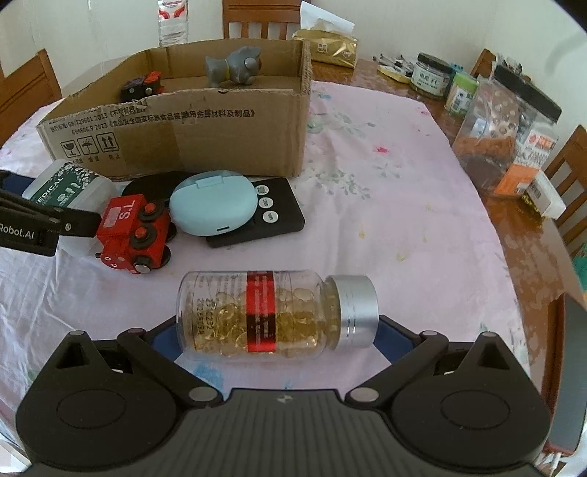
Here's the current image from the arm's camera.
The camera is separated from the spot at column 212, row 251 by 17.8 centimeters.
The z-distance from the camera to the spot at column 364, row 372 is 13.9 centimeters.
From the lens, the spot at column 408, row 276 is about 17.7 centimeters away.
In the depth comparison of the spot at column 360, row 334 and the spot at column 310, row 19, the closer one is the spot at column 360, row 334.
